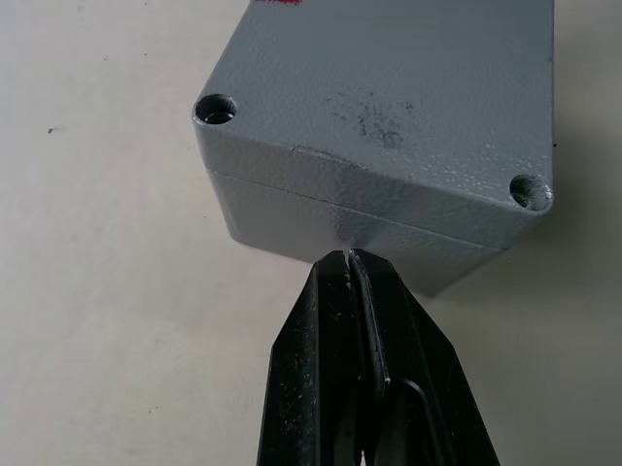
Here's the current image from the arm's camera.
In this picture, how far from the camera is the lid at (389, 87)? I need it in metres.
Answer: It's about 0.082 metres away.
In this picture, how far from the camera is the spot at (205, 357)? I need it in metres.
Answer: It's about 0.110 metres away.
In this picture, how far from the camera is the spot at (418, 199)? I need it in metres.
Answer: It's about 0.076 metres away.
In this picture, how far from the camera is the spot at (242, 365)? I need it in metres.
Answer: It's about 0.110 metres away.
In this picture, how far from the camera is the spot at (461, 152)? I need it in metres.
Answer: It's about 0.076 metres away.
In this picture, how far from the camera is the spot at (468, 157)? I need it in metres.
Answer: It's about 0.075 metres away.
